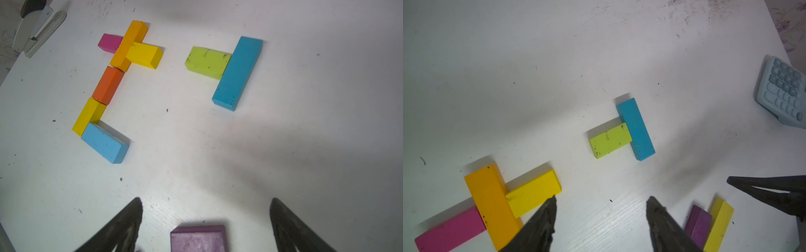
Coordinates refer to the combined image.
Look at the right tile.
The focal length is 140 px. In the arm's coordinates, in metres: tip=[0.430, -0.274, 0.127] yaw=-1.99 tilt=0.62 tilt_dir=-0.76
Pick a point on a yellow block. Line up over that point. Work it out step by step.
Yellow block: pixel (533, 193)
Where the gripper would land: (583, 170)
Offset right in the image ≈ -0.065 m
Offset up in the image ≈ -0.021 m
Image right, in the arm's axes = (cos(yaw), sin(yaw)) = (cos(-1.99), sin(-1.99)) = (-0.407, -0.913)
Image up, in the arm's axes = (-sin(yaw), cos(yaw)) = (0.913, -0.407)
Move = offset right · image right + offset up · image up = -0.065 · (-0.407, -0.913) + (-0.021) · (0.913, -0.407) = (0.007, 0.068) m
Target = tip + move = (0.430, -0.274) + (0.007, 0.068) = (0.437, -0.206) m
Length of the move = √(0.007² + 0.068²) = 0.068 m
Lined up before the move (within 0.02 m)? 0.068 ≥ 0.02, so no
